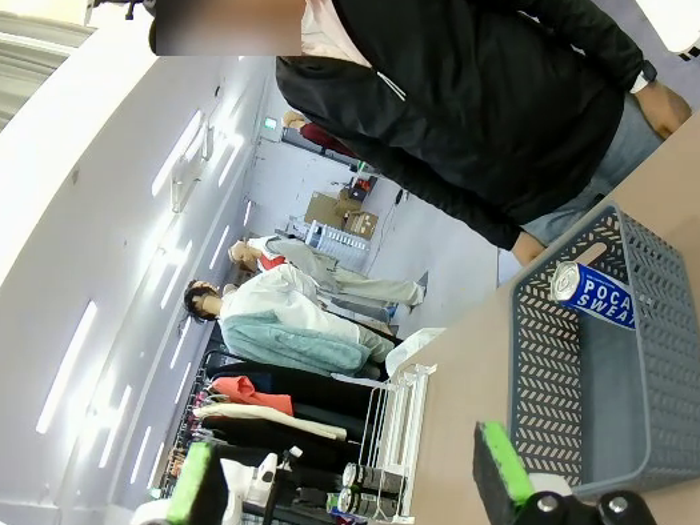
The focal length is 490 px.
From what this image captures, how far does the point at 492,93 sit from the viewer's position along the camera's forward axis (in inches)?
28.11

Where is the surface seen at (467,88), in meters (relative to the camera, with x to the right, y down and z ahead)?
(0.182, -0.272, 0.711)

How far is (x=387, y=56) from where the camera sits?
2.296 ft

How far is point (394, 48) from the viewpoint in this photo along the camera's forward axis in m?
0.690

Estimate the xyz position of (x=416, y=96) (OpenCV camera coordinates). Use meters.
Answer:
(0.104, -0.261, 0.731)

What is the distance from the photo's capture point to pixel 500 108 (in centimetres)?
72.5

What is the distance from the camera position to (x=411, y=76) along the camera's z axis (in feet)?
2.335

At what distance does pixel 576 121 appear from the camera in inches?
28.82

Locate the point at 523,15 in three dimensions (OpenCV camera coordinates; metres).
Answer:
(0.285, -0.411, 0.701)

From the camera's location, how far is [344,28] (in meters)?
0.684

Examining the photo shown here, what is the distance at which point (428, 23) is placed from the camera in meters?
0.667

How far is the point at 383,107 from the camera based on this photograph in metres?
0.763
